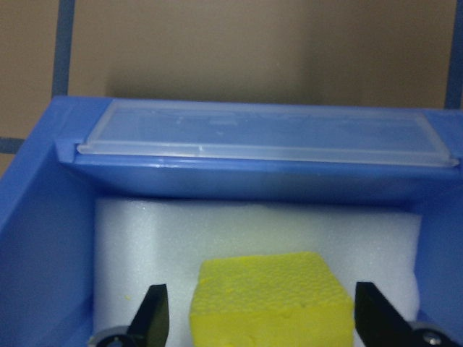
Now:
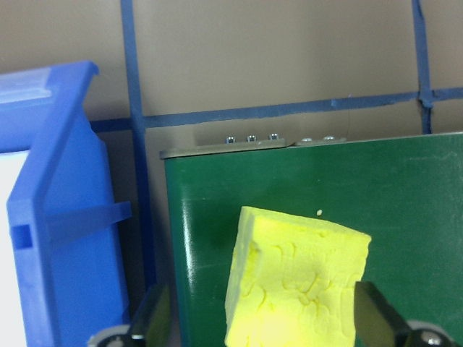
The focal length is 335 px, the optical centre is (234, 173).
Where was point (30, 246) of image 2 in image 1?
out of view
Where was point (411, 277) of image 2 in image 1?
out of view
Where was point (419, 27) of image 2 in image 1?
out of view
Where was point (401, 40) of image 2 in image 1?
out of view
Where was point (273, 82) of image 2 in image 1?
out of view
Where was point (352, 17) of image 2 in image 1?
out of view
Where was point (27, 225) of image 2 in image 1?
out of view
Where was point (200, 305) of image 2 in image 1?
out of view
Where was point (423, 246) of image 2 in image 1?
out of view
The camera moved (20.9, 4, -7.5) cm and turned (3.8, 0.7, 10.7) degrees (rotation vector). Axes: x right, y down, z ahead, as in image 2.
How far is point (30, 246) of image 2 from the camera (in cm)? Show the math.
Match in image 1: out of view, so can't triangulate
Estimated depth ≈ 14.5 cm
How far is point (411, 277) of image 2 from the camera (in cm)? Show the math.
Match in image 1: out of view, so can't triangulate
Estimated depth ≈ 21.1 cm
